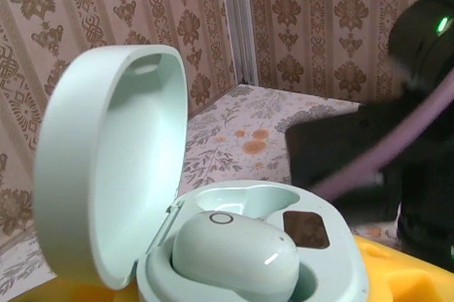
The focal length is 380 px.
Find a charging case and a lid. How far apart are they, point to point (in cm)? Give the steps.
Charging case: at (110, 215), depth ≈ 7.0 cm
Lid: at (108, 166), depth ≈ 7.1 cm
Difference across the image ≈ 0.9 cm
Depth difference = 7.1 - 7.0 = 0.1 cm
Straight-line distance = sqrt(difference across the image^2 + depth difference^2) = sqrt(0.9^2 + 0.1^2) = 0.9 cm
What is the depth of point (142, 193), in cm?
8.5
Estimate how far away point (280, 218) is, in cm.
7.8
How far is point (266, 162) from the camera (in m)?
0.600
